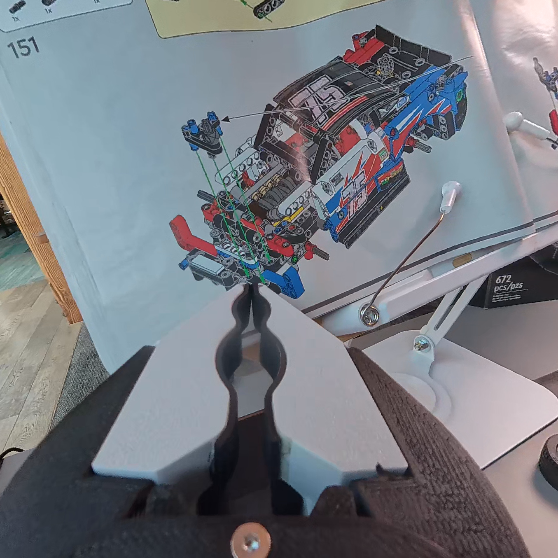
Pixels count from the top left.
How far does the instruction booklet @ (123, 144) sit from the spot at pixel (491, 430)? Answer: 33.4 cm
Is the instruction booklet @ (123, 144) farther from the camera than the spot at pixel (441, 256)? Answer: no
How far away from the viewer does the spot at pixel (289, 426) sit? Answer: 7.0 cm
